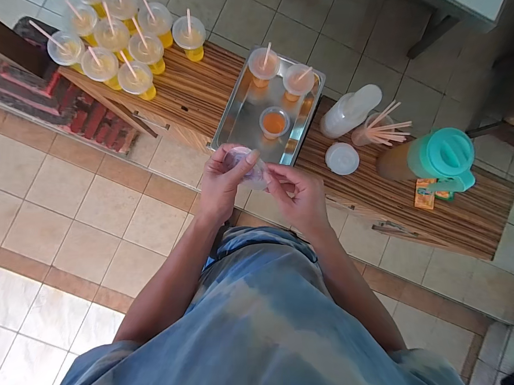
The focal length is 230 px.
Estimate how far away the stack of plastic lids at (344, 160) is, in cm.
74.8
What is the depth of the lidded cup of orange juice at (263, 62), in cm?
68.9
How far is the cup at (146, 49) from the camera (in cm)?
65.5
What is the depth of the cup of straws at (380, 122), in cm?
70.4
